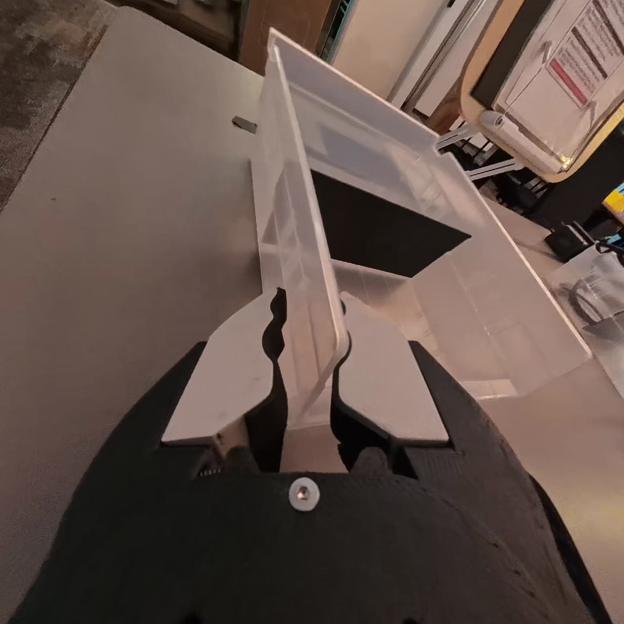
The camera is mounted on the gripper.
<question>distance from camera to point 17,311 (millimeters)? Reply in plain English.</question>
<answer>Point 17,311 appears at a camera distance of 130 mm.</answer>
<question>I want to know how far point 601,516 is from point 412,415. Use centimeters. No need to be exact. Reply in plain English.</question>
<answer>Point 412,415 lies at a distance from point 601,516 of about 37 cm.</answer>
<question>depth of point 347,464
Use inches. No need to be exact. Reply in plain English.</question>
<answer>The range from the camera to point 347,464 is 7 in.</answer>
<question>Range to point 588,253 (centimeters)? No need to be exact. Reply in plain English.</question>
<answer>The distance between the lens and point 588,253 is 52 cm.</answer>
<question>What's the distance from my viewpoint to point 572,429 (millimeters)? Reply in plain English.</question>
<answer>From the lens, point 572,429 is about 317 mm away.</answer>
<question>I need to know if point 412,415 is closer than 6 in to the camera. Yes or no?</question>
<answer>yes</answer>
